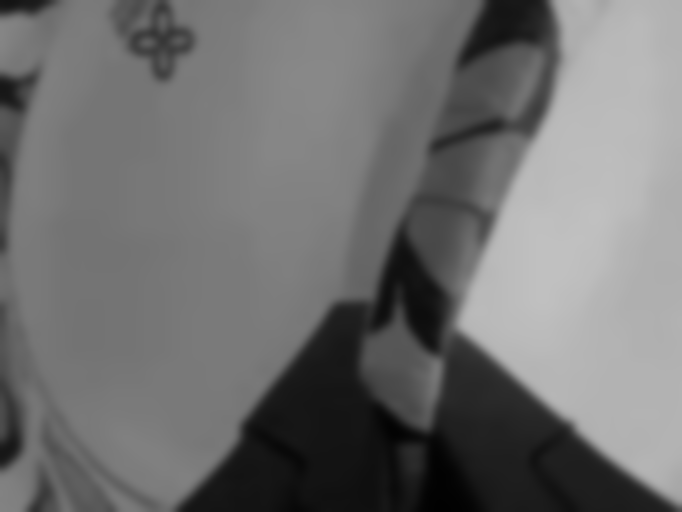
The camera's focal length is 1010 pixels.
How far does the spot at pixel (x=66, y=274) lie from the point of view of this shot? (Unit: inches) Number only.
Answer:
6.3
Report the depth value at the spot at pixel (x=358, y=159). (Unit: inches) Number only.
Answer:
8.3
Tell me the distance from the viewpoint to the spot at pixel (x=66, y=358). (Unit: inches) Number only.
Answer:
6.4
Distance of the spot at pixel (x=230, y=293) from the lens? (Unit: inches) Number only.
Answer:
7.5
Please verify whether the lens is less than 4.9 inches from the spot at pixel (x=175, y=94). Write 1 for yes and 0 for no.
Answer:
0
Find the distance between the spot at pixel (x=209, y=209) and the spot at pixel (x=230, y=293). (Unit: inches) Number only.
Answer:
0.7
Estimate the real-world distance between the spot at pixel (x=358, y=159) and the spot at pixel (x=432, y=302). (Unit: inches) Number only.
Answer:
5.2
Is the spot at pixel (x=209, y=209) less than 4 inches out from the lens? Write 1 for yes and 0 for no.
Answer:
0
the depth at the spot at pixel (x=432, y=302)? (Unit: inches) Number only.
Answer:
3.2
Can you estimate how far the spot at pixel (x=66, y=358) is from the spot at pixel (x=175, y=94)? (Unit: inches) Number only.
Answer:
1.9
